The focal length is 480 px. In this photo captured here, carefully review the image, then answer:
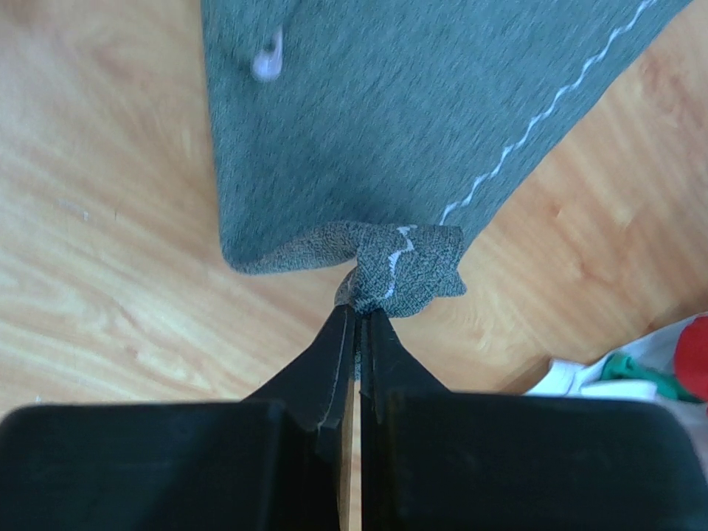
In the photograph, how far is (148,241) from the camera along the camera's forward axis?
0.198 meters

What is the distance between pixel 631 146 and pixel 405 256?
0.792ft

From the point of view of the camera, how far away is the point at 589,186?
0.969ft

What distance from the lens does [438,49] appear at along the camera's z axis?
0.723 feet

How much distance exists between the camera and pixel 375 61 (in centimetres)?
21.0

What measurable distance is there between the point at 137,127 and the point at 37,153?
36mm

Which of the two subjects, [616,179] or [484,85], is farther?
[616,179]

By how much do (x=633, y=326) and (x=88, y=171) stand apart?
1.244 ft

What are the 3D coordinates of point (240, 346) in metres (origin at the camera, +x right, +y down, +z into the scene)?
(-0.055, 0.039, 0.232)

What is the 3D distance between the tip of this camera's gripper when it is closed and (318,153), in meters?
0.094

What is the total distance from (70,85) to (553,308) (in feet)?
0.973

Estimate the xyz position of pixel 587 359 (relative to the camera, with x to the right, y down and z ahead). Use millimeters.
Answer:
(176, 71, 357)

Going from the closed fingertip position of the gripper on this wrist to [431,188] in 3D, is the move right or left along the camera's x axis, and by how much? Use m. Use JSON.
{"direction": "right", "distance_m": 0.040}

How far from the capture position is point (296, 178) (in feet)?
0.698

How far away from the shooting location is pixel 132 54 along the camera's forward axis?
17.3 centimetres

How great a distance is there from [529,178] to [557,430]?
0.264m

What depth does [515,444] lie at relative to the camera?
3.2 cm

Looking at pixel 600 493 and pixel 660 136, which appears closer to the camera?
pixel 600 493

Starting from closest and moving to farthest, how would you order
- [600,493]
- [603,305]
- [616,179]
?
[600,493]
[616,179]
[603,305]

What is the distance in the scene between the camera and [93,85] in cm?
17.2

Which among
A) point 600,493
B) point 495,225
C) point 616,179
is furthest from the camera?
point 616,179

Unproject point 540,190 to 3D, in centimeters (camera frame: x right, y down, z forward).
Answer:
(11.1, -4.4, 28.0)

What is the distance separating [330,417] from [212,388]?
0.599 ft

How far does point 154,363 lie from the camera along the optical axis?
0.217 metres

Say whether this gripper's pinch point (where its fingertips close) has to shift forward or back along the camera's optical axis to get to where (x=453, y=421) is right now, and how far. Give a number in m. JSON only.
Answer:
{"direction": "back", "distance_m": 0.116}

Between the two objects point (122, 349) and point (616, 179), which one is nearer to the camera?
point (122, 349)

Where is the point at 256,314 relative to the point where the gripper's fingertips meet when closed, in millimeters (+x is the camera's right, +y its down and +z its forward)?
(-47, 7, 80)
